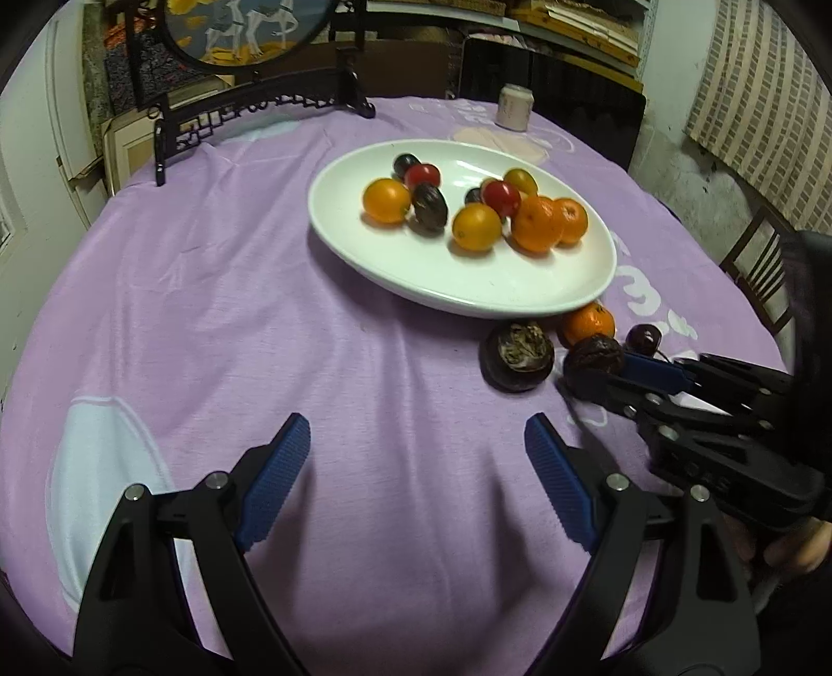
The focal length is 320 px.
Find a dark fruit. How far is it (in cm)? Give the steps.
Location: (515, 355)
Edges: (516, 321), (516, 392)
Span in pixels = 392 − 321 = 71 px
True span ≈ 3.9 cm
Distance from the camera = focal length × true span ÷ span in pixels = 320 × 3.9 ÷ 71 = 17.6 cm
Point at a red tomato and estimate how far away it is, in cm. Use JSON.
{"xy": [501, 195], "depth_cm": 21.9}
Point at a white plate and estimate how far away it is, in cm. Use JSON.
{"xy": [504, 282], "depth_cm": 21.9}
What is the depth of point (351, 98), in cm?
48.3
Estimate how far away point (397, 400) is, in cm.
16.3
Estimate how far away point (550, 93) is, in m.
1.63
